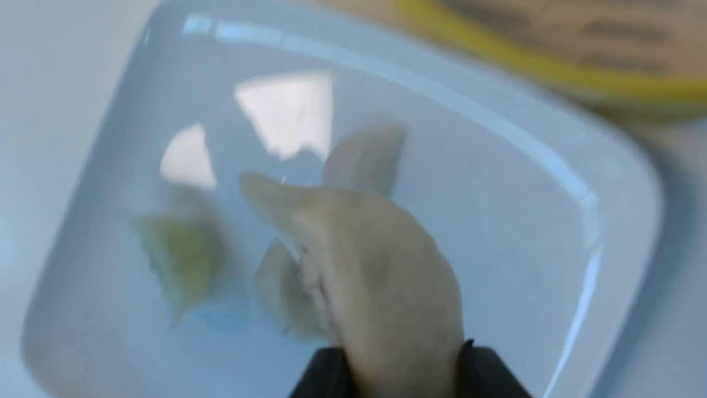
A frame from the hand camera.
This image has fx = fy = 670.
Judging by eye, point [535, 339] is 26.8 centimeters from the camera.
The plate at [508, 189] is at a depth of 27.1 centimeters.
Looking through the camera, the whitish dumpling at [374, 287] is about 10.6 centimeters away.
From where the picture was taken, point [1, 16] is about 35.2 centimeters away.
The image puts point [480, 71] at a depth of 26.2 centimeters.
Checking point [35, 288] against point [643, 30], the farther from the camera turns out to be point [35, 288].
